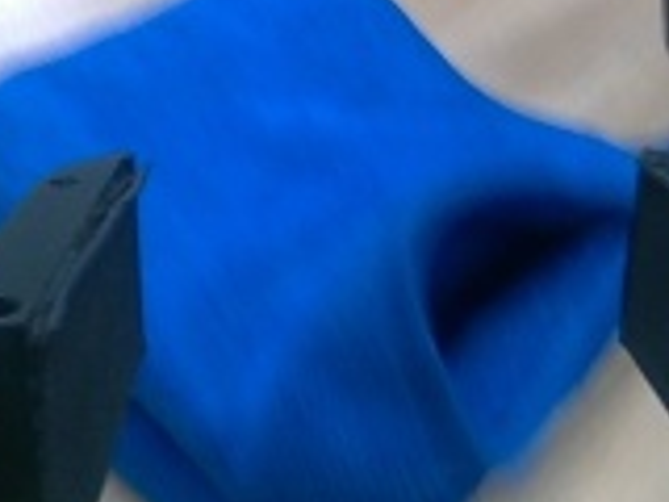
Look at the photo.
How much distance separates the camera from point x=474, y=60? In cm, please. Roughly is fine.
About 29 centimeters
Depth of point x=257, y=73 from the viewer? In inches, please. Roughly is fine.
About 9 inches
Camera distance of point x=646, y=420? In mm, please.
About 221 millimeters
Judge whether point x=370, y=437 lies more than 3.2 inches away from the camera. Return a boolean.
True
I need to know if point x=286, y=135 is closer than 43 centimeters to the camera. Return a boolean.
True
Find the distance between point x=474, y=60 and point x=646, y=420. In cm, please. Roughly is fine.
About 13 centimeters
